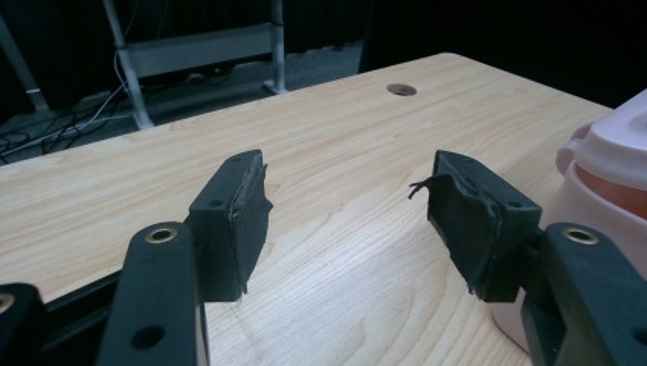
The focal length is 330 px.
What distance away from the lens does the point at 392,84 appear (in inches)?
22.12

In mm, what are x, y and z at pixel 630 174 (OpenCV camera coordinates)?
(133, -4, 142)

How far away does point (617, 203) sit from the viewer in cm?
15.1

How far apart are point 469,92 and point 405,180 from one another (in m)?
0.29

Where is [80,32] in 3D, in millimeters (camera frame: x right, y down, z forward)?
(-1202, -744, 1621)

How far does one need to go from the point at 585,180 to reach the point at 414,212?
16.7cm

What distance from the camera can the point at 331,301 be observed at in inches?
9.59

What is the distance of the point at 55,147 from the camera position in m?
1.42

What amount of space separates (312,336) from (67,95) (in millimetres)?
2048

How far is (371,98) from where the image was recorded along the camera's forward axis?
515mm

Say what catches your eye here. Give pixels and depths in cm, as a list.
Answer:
- box [609,176]: 14.8 cm

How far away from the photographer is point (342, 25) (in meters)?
2.46

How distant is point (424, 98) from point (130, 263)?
525 millimetres

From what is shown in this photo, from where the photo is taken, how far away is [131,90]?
1467mm

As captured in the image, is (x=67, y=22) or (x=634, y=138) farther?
(x=67, y=22)

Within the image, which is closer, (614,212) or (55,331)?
(55,331)

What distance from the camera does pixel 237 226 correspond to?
0.258 feet

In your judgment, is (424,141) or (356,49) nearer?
(424,141)
